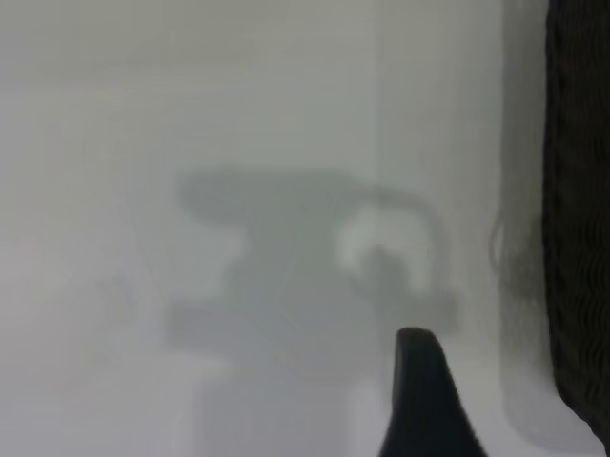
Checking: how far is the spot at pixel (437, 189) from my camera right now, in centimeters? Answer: around 33.5 cm
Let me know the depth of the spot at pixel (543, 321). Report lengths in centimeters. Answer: around 33.6 cm
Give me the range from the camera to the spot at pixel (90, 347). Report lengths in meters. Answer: around 0.327 m
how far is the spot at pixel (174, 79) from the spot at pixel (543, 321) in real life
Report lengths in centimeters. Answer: around 25.1 cm
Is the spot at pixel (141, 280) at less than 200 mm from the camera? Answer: no
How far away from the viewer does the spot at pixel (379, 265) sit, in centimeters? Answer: around 33.3 cm
